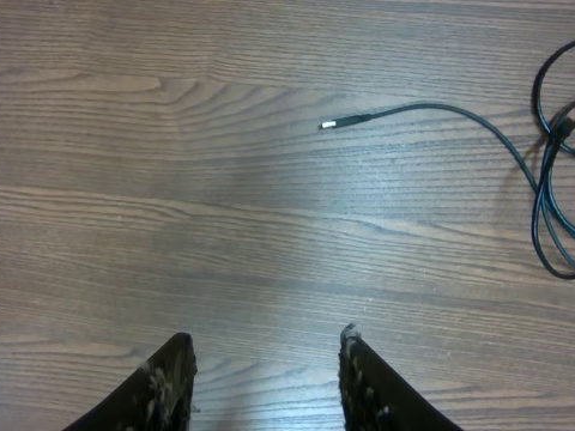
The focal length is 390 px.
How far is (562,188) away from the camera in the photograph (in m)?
0.39

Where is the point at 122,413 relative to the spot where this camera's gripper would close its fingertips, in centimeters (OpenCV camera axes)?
(-1.9, -0.4, -3.9)

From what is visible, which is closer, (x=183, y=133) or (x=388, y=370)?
(x=388, y=370)

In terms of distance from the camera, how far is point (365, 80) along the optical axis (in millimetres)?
387

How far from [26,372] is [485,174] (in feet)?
1.73

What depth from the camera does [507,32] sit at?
1.255 ft

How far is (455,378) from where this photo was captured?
1.337ft

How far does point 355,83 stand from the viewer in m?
0.39

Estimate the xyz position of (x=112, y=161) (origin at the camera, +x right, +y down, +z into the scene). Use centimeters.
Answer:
(-18.2, -5.6, 39.4)

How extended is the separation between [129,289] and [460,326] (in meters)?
0.34

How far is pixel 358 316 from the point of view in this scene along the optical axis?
15.89 inches

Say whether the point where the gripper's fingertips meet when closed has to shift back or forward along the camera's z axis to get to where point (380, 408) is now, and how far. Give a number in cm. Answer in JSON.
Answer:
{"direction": "back", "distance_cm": 3.3}

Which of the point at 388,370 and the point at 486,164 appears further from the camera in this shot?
the point at 486,164

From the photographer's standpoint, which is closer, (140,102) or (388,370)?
(388,370)

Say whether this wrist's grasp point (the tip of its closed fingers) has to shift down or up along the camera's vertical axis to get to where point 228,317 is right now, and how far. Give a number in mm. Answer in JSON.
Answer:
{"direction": "down", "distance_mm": 73}

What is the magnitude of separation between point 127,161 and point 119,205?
0.154ft

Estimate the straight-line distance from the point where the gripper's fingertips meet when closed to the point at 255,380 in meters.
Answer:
0.35

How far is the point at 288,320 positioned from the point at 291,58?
266mm

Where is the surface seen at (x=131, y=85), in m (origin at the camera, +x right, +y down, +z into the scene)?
(-0.160, -0.133, 0.389)

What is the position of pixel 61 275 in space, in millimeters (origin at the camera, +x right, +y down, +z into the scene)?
(-242, 65, 403)

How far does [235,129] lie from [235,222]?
0.09m

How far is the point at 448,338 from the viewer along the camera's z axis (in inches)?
15.92

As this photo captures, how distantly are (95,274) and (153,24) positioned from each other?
26.6 cm

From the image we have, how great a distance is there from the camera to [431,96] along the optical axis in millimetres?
387

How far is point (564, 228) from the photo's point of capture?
1.293 feet
